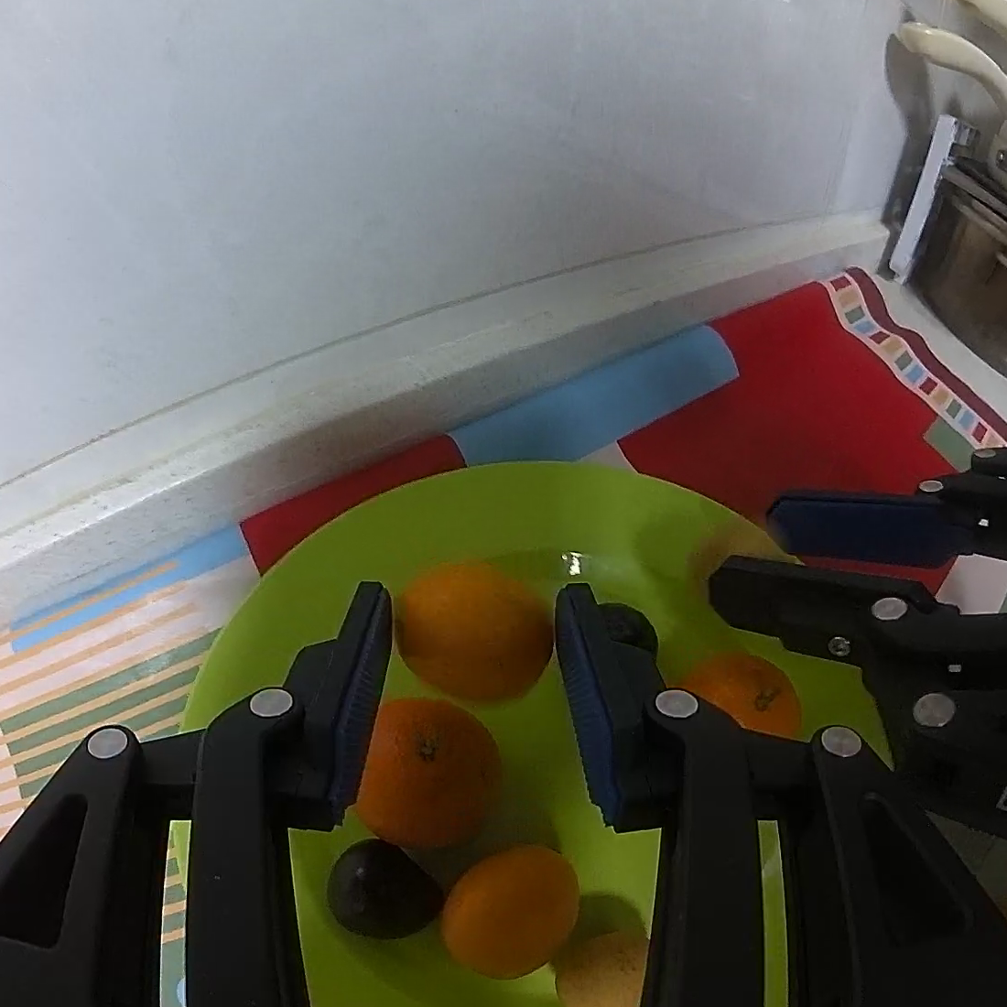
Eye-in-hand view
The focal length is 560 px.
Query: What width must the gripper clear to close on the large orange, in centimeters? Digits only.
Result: 3.2
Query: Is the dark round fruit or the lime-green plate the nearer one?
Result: dark round fruit
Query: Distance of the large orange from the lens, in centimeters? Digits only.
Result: 10.6
